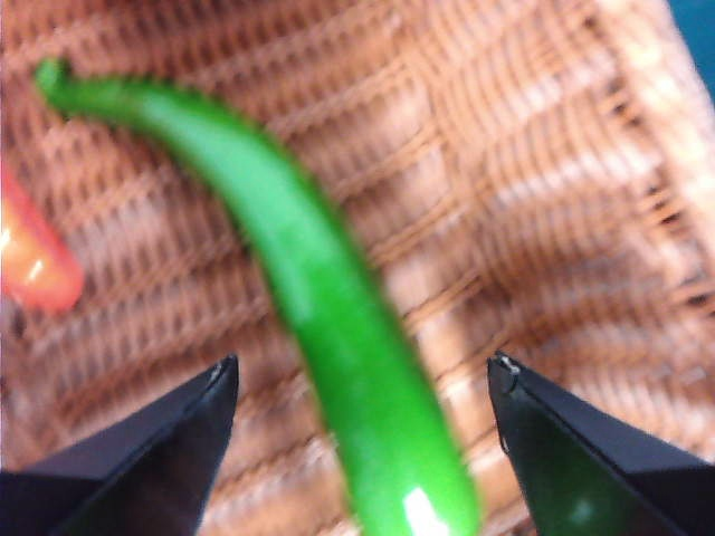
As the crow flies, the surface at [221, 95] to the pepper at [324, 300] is 0.073 meters.
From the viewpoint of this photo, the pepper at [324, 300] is 0.121 meters away.
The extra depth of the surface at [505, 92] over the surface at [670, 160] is 0.026 meters.
